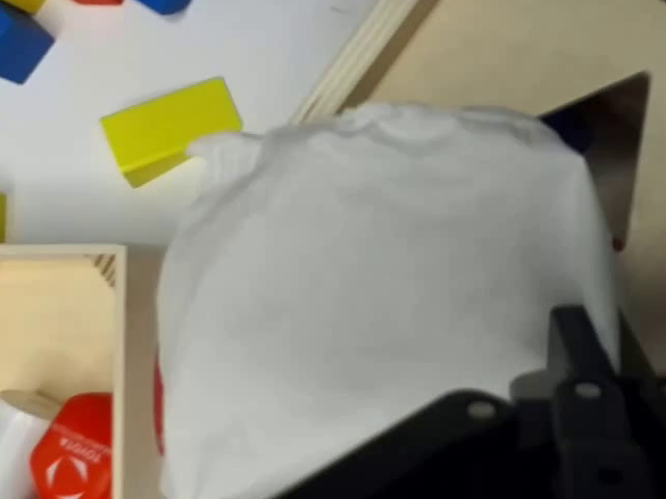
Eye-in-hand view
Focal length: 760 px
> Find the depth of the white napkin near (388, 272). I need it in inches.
7 inches
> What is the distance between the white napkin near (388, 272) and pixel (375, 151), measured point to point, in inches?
1 inch
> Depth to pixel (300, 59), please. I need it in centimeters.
37 centimeters
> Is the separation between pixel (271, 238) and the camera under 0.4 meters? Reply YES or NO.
YES
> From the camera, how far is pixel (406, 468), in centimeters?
10 centimeters
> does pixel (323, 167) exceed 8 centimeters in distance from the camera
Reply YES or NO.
YES
